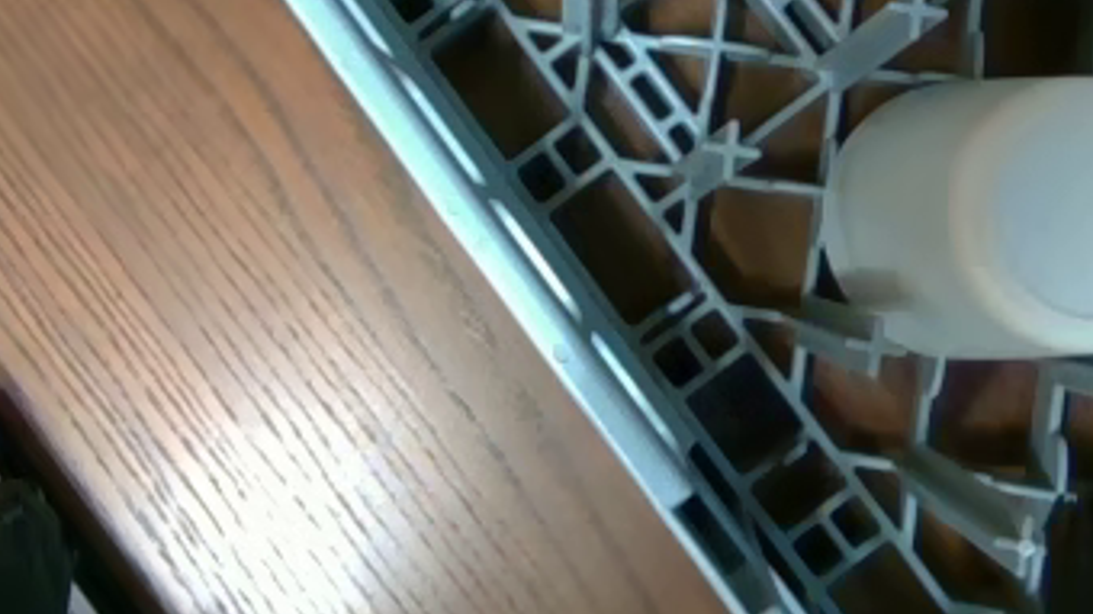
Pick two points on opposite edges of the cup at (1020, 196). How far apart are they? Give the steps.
Physical size ≈ 5.9 cm
Opposite edges: (1020, 78), (1020, 358)
Size in pixels = 358 - 78 = 280 px
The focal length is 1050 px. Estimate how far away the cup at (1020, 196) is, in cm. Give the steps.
Depth = focal length · physical size / size in pixels = 1050 · 5.9 / 280 = 22.1 cm
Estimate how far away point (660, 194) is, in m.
0.31
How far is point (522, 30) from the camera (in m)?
0.31
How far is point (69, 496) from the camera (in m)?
0.33
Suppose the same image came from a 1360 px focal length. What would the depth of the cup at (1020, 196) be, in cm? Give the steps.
Depth = focal length · physical size / size in pixels = 1360 · 5.9 / 280 = 28.7 cm
